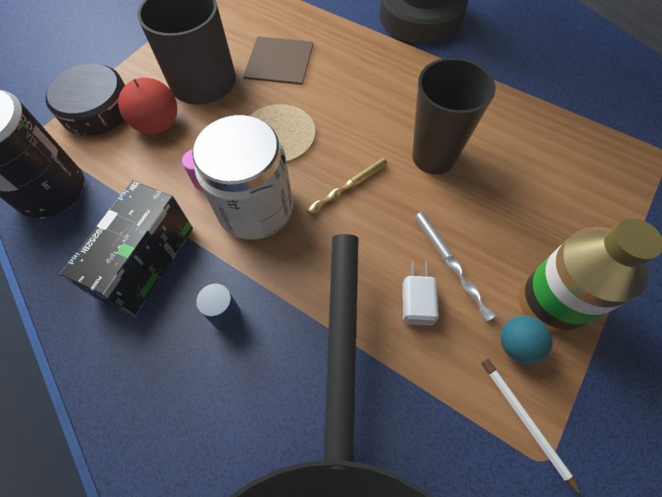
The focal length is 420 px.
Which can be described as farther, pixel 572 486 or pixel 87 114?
pixel 87 114

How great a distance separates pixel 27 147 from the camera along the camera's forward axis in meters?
0.373

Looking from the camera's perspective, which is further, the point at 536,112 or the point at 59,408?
the point at 59,408

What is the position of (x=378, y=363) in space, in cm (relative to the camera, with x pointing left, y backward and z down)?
(-4.2, -37.0, 10.0)

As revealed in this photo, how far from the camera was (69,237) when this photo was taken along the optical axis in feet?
1.413

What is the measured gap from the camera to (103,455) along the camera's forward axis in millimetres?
340

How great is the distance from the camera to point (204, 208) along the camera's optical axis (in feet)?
1.454

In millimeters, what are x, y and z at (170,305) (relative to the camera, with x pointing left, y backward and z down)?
(150, -396, 53)

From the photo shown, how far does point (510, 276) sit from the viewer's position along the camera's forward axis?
40.3cm

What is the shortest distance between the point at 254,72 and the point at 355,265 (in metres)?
0.320

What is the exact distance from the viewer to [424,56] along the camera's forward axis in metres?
0.539

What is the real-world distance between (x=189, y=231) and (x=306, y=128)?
0.176 meters

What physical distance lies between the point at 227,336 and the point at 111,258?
118 mm

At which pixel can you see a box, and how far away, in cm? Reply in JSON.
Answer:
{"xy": [130, 248], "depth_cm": 35.5}

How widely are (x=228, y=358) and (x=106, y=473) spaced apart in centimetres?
12.6

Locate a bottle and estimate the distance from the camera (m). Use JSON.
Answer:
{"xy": [591, 275], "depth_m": 0.298}

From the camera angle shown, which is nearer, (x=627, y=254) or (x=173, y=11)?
(x=627, y=254)

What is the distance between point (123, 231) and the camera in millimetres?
363

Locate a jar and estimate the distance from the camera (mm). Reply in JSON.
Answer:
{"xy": [244, 176], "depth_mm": 341}

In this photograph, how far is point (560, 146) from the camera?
1.548 ft
